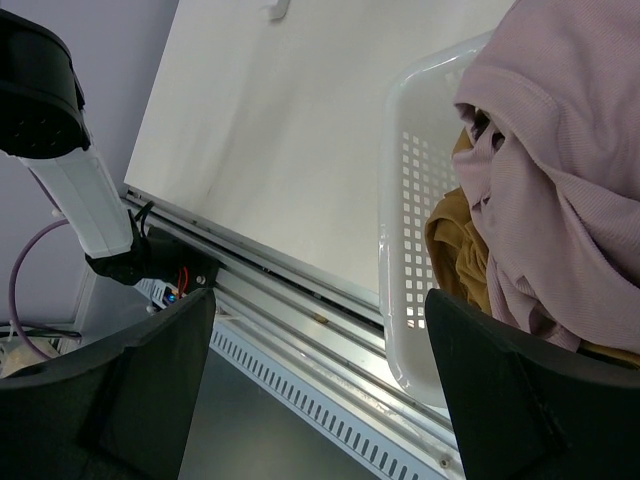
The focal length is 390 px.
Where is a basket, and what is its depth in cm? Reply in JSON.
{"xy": [423, 125], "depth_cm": 33.5}
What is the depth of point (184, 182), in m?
0.66
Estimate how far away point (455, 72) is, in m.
0.30
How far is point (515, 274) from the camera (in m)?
0.23
